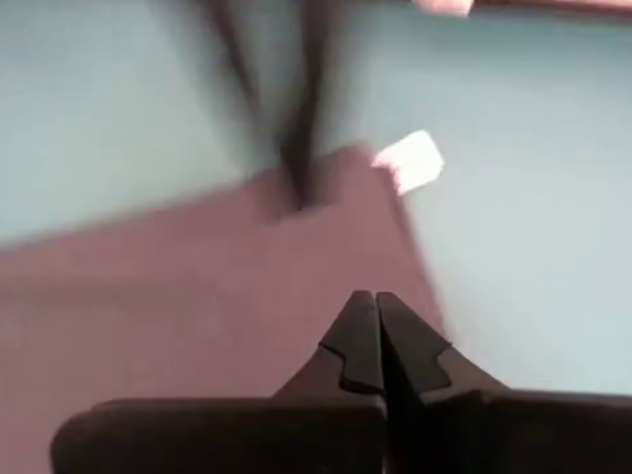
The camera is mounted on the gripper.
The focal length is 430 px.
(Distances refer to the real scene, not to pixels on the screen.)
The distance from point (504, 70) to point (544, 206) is 12 centimetres.
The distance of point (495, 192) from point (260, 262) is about 18 centimetres.
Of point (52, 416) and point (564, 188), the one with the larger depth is point (564, 188).
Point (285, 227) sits 32 centimetres from the camera.
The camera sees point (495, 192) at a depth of 32 centimetres.
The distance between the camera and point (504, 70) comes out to 35 centimetres.
